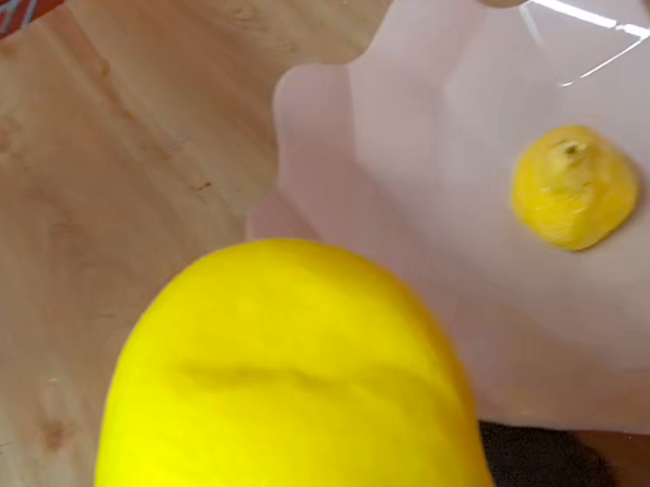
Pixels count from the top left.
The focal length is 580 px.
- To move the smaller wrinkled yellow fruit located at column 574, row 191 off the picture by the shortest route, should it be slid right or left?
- right
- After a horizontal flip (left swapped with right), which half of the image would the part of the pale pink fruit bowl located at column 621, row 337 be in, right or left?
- left
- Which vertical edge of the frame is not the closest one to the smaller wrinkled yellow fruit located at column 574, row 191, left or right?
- left
